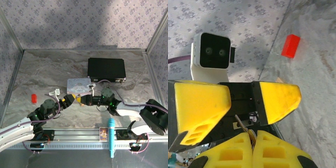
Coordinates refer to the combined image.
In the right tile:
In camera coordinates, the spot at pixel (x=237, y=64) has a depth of 65.4 centimetres.
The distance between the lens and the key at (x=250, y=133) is 8.7 centimetres.
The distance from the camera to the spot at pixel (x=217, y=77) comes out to 18.7 centimetres.
